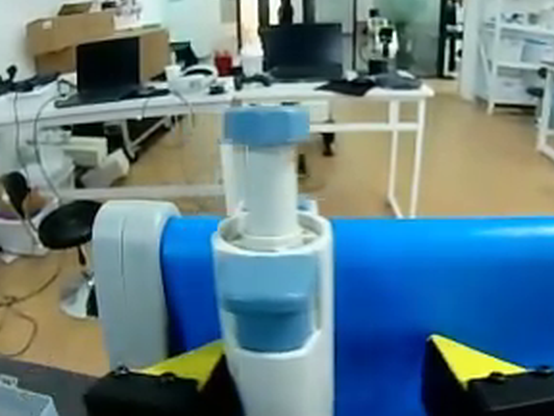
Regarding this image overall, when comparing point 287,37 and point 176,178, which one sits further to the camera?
point 176,178

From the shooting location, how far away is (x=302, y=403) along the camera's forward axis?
3.07 inches

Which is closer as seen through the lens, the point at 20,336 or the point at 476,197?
the point at 20,336

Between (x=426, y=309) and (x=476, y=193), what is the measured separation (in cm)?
244.5

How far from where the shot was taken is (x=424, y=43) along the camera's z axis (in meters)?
5.086

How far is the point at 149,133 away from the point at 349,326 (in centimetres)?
336.0

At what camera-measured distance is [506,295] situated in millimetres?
101

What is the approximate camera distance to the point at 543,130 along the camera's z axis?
2.745 meters

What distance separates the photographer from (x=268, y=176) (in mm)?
77

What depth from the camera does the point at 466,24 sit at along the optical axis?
13.142 ft

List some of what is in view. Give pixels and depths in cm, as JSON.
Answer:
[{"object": "pipette", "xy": [276, 382], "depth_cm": 7.5}]

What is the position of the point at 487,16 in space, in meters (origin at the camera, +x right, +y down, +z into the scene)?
(2.220, -2.070, 3.624)

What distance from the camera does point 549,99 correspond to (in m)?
2.625

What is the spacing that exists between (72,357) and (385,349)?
1.571m

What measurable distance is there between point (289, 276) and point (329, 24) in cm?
196.0

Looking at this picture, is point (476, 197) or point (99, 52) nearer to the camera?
point (99, 52)

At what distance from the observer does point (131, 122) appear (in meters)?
2.952

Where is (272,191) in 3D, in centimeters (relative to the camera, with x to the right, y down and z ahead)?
(-0.1, -0.3, 7.8)
